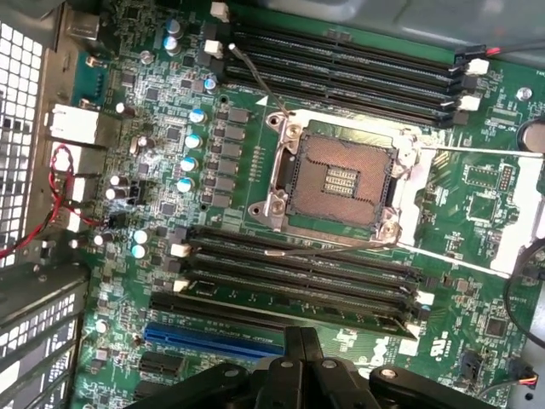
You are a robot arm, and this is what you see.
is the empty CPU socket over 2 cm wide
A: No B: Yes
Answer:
B
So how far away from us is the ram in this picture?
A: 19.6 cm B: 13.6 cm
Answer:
A
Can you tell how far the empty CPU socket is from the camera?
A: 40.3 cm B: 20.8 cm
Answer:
B
